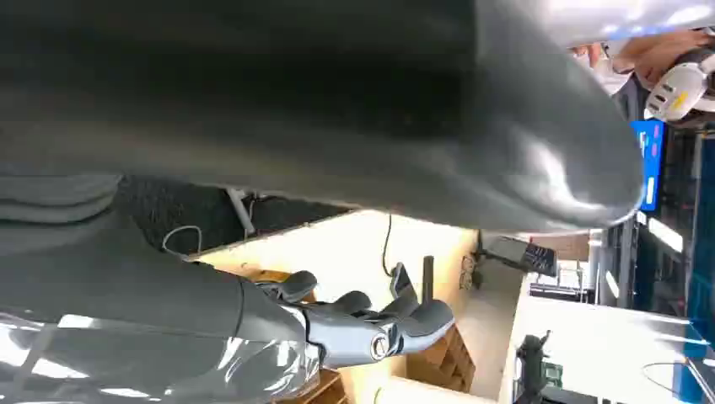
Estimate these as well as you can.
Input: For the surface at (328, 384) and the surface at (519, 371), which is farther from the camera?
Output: the surface at (519, 371)
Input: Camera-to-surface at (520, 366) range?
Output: 0.976m
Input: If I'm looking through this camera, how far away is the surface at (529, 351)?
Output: 0.989m
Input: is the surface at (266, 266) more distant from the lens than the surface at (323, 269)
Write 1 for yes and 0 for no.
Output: 0
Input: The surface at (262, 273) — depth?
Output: 0.390m
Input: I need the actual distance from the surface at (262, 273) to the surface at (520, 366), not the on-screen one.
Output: 0.876m
